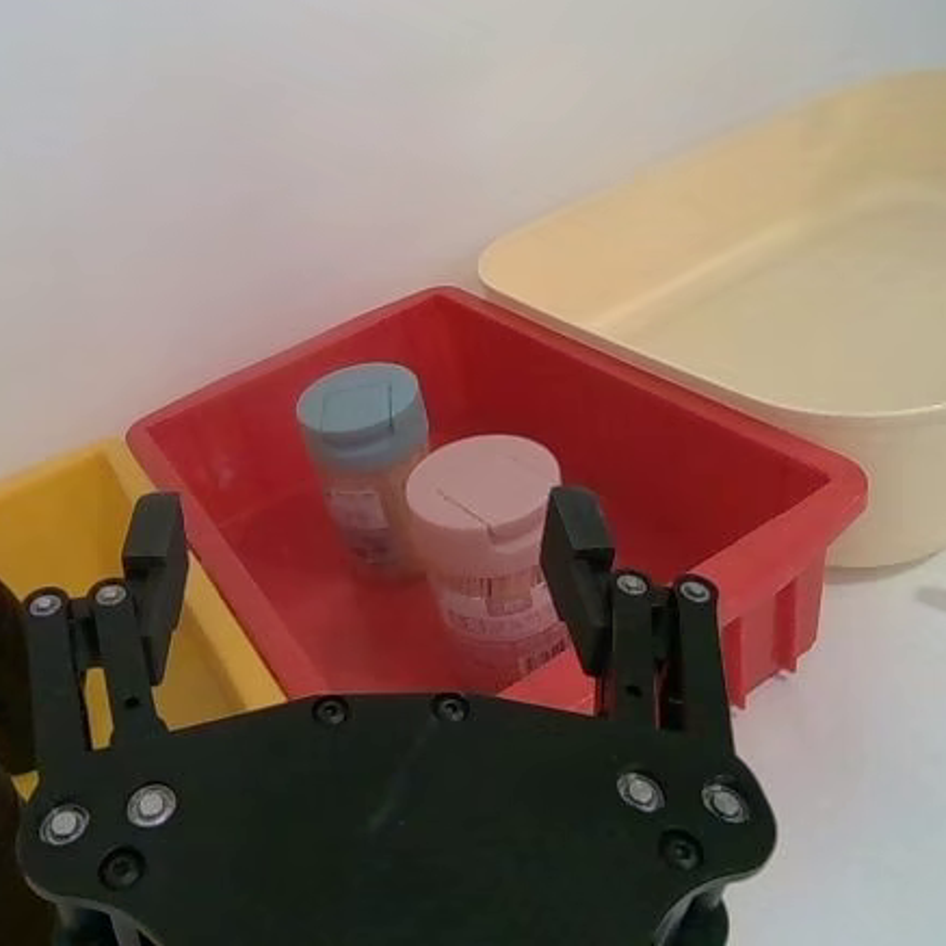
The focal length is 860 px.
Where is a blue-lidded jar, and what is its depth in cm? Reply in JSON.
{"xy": [364, 421], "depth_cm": 33.9}
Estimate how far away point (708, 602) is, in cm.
15.0
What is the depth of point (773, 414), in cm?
30.5
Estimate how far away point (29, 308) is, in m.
0.404
